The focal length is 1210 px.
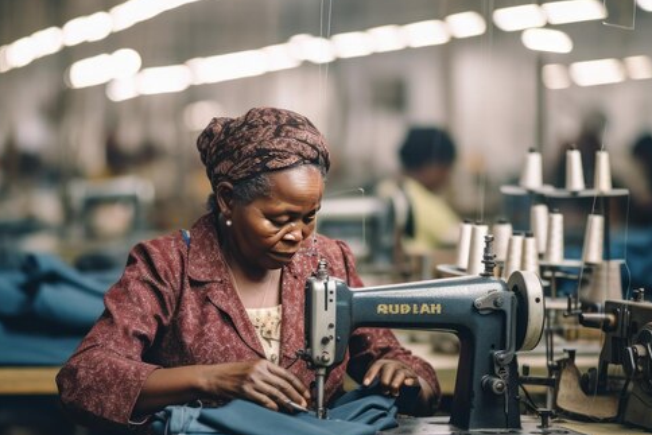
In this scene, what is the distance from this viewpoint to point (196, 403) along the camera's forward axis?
220 cm

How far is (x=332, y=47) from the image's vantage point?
31.8 feet

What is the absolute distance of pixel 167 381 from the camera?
2187 millimetres

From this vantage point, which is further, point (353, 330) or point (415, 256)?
point (415, 256)

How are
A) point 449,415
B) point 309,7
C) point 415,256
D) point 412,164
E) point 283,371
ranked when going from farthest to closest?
point 309,7, point 412,164, point 415,256, point 449,415, point 283,371

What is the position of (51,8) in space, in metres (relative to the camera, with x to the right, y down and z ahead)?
(-2.18, -1.66, 9.55)

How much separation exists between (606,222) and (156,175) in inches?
276

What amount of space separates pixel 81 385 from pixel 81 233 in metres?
6.71

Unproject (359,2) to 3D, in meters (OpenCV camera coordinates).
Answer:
(0.28, -1.84, 10.35)

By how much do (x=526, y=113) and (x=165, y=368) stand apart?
28.0 ft

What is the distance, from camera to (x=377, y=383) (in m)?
2.38

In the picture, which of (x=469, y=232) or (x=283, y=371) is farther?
(x=469, y=232)

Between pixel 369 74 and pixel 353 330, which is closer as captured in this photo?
pixel 353 330

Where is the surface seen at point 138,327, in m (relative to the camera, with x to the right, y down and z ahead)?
(-0.36, 0.21, 2.33)

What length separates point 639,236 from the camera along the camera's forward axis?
5.80 meters

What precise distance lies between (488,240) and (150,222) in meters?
6.98

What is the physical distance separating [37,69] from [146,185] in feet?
4.19

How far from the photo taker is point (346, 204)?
552cm

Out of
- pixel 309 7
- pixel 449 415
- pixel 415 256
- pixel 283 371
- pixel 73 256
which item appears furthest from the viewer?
pixel 309 7

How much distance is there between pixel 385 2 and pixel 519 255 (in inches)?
303

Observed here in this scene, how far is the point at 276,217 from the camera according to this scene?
7.72 feet

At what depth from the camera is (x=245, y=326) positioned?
2418 mm

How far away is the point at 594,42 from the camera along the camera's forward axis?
805 centimetres
